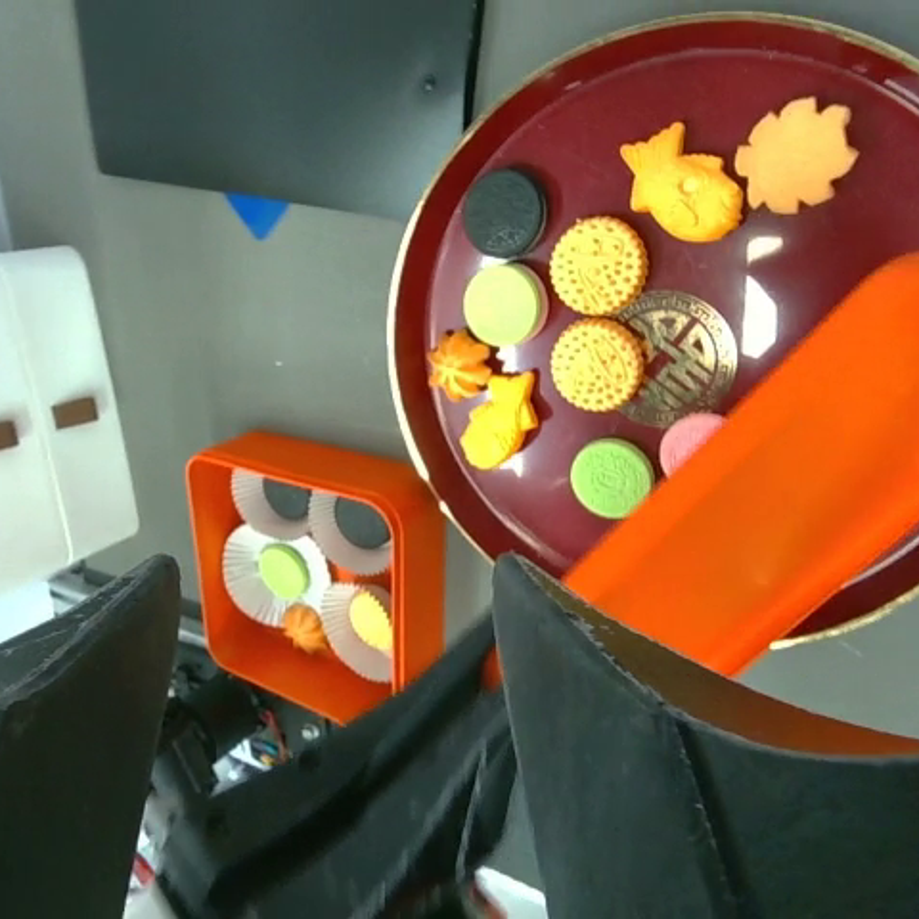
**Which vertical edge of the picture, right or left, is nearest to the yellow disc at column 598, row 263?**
right

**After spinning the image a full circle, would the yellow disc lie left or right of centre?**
right

